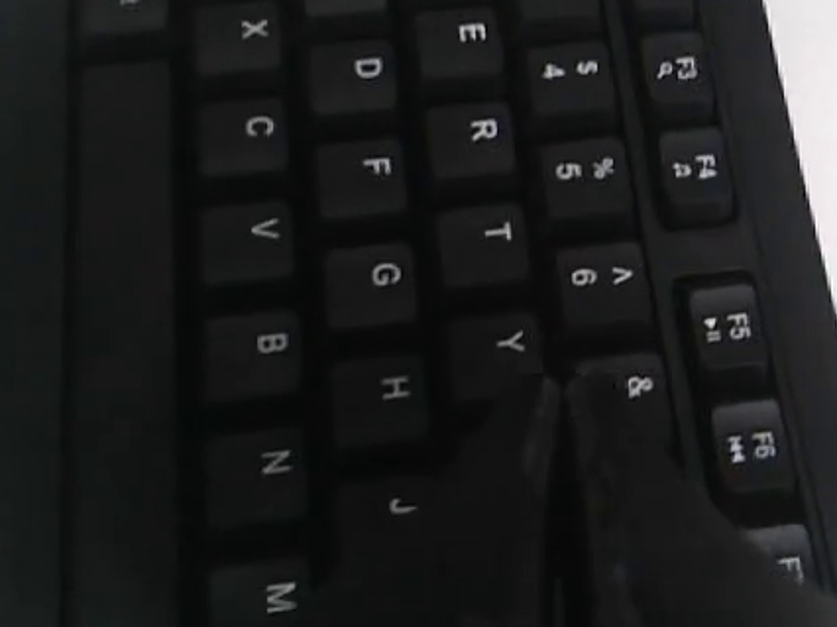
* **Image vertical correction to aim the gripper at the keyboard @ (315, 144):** up
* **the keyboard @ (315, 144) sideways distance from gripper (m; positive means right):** -0.04
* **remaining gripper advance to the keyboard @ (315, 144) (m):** 0.06
